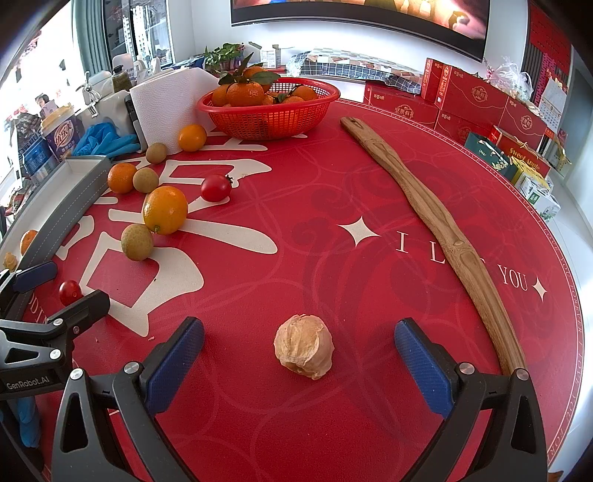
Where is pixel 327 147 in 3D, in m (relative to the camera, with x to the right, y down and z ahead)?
(0.030, -0.111, 0.221)

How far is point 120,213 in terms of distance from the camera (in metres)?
0.167

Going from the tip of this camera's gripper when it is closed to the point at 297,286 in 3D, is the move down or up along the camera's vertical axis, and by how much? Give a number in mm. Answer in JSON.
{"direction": "up", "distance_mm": 18}

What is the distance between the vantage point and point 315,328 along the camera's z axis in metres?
0.091

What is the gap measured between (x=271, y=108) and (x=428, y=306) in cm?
19.8

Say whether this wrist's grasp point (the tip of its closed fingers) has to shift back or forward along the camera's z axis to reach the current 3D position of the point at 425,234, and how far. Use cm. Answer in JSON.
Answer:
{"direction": "forward", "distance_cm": 2.1}

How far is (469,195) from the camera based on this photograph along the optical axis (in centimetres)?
18.4

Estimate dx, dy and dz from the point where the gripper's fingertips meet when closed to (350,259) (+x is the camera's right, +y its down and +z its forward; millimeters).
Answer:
(30, -32, 8)

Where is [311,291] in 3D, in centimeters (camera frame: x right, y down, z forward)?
(0.7, 2.1, 12.5)

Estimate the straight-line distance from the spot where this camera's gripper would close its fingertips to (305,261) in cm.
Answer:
3.3

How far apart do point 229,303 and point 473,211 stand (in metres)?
0.222

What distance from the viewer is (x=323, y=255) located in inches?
5.48

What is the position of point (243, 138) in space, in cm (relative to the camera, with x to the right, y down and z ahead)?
(-6.1, -12.6, 22.6)

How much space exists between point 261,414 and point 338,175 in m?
0.183

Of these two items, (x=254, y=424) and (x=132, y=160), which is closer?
(x=254, y=424)

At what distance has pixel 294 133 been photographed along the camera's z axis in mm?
222

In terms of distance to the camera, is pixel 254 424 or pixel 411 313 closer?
pixel 254 424

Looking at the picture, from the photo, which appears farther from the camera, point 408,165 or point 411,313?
point 408,165

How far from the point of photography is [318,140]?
0.230 metres

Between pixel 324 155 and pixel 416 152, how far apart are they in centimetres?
11.9

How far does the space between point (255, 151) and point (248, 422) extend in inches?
8.92

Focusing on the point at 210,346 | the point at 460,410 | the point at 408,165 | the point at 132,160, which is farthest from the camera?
the point at 132,160

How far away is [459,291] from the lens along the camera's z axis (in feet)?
0.401

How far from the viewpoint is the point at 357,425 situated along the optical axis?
0.268ft

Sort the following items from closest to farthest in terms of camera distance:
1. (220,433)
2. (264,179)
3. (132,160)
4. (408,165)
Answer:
(220,433) < (264,179) < (408,165) < (132,160)

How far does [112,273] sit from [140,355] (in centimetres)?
7.2

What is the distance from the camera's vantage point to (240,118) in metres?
0.188
